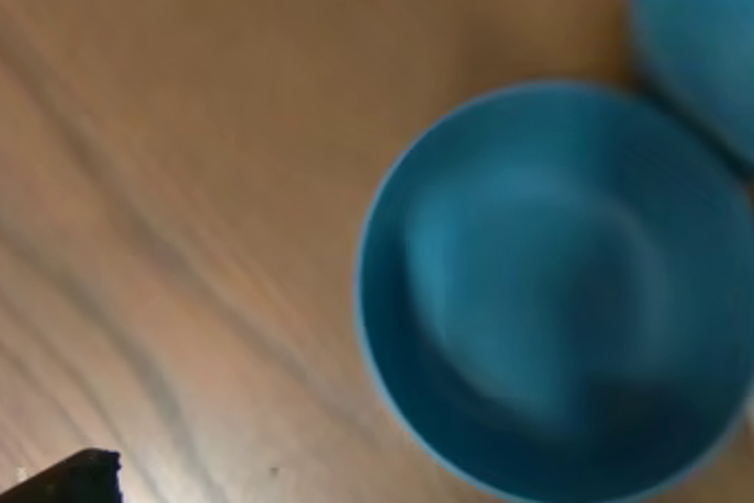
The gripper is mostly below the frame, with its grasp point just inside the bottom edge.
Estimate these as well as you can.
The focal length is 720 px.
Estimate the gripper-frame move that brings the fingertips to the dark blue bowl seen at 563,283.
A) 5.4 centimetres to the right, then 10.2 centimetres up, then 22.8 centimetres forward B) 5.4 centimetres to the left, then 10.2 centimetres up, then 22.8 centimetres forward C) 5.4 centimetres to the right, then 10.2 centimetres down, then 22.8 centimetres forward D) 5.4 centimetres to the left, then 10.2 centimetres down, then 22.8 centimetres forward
C
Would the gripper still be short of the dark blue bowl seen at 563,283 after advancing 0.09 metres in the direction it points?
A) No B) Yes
B
